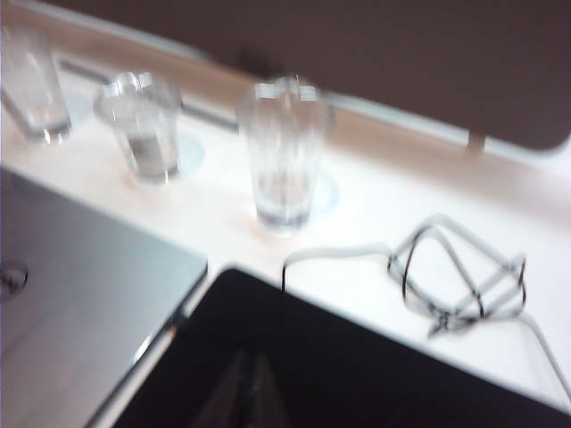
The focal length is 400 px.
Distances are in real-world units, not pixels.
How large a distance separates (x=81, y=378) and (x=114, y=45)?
64.1 cm

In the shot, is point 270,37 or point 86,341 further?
point 270,37

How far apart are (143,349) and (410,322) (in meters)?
0.256

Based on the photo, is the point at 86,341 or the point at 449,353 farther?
the point at 449,353

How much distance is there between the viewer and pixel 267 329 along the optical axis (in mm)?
391

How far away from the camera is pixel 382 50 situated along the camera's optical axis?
1.797 feet

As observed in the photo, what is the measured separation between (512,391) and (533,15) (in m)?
0.386

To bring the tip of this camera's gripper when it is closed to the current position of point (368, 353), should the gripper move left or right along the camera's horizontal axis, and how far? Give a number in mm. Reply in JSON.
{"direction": "right", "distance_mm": 82}

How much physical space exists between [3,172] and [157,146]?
0.658 ft

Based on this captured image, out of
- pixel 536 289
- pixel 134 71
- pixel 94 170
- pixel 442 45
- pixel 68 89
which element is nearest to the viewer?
pixel 536 289

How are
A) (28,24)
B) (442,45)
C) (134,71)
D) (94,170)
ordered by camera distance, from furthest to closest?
1. (28,24)
2. (134,71)
3. (94,170)
4. (442,45)

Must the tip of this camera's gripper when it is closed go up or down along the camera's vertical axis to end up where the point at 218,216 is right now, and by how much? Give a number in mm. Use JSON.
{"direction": "up", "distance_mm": 33}

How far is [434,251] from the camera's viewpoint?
1.539ft

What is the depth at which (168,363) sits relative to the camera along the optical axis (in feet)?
1.200

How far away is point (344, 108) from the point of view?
65.9 cm

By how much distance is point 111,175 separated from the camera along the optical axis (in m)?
0.535

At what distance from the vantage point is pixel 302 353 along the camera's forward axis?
37.7 cm

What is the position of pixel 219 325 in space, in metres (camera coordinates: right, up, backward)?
(-0.069, -0.109, -0.392)

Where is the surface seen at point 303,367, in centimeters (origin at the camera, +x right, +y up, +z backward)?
(1.2, -14.1, -36.9)

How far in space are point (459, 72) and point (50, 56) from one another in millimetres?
524

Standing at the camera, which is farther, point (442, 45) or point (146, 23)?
point (146, 23)

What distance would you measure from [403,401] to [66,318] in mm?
312

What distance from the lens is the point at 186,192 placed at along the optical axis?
0.518m

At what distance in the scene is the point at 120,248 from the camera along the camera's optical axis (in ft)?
1.412

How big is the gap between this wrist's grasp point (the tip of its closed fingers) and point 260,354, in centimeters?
29.4

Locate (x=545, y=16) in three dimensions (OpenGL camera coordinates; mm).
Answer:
(273, 210, -433)

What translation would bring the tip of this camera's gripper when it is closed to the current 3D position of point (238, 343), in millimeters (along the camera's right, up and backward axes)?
(-40, -86, -285)
